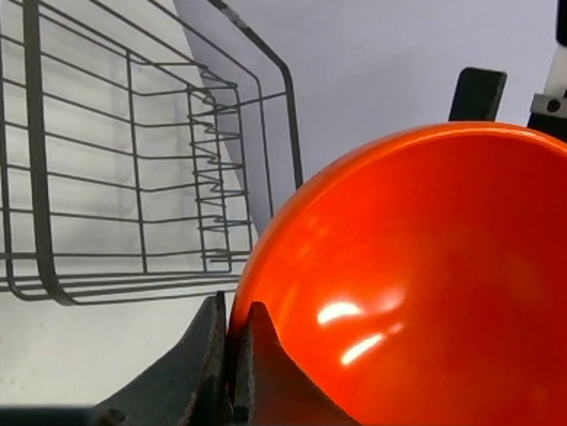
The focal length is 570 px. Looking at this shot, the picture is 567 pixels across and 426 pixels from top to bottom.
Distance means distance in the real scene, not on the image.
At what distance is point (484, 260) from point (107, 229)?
0.376 meters

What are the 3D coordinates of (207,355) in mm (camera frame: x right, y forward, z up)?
(-14, 101, -26)

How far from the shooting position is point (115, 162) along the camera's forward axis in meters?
0.510

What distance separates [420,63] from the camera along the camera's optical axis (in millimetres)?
676

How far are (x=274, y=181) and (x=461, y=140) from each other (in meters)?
0.590

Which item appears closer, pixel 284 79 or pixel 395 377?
pixel 395 377

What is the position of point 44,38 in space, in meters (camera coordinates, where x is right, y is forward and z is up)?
(-0.189, 0.450, 0.138)

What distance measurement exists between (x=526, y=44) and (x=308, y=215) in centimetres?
58.2

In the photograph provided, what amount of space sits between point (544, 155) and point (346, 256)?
60 millimetres

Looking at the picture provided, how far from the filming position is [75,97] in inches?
18.66

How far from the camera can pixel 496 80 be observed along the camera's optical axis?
0.268m

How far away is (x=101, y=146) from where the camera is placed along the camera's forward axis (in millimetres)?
494

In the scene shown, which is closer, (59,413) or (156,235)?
(59,413)

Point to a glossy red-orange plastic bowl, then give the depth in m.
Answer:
(455, 283), 0.180 m

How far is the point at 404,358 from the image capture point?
7.18 inches

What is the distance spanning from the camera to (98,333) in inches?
18.24

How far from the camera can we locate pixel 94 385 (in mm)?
449

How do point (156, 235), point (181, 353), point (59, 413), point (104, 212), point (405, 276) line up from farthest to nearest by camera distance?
1. point (156, 235)
2. point (104, 212)
3. point (405, 276)
4. point (181, 353)
5. point (59, 413)
